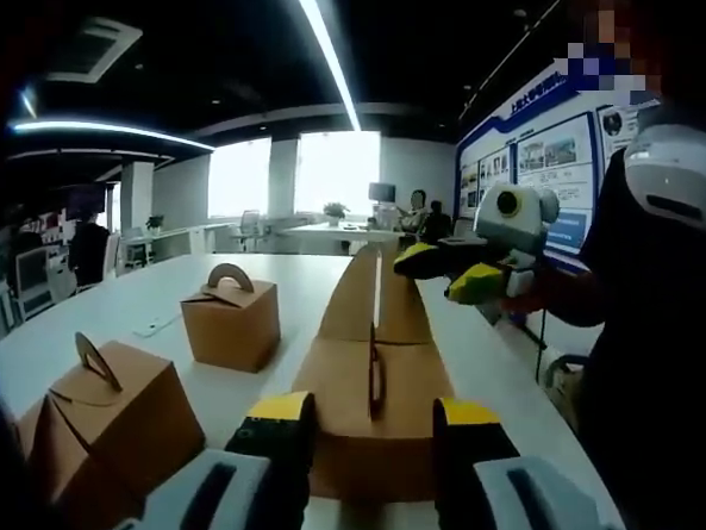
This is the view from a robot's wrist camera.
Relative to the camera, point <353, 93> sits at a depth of 3.102 m.
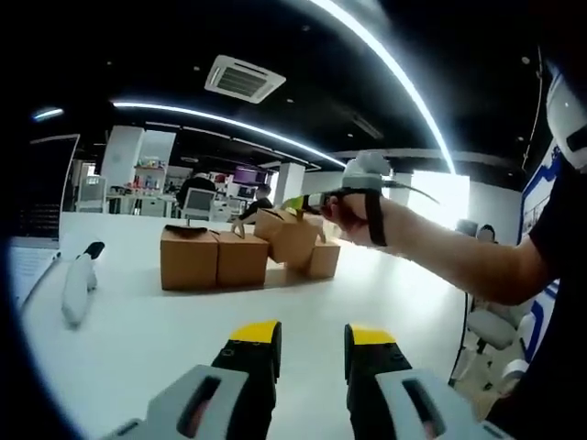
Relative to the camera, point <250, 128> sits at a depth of 3.561 m.
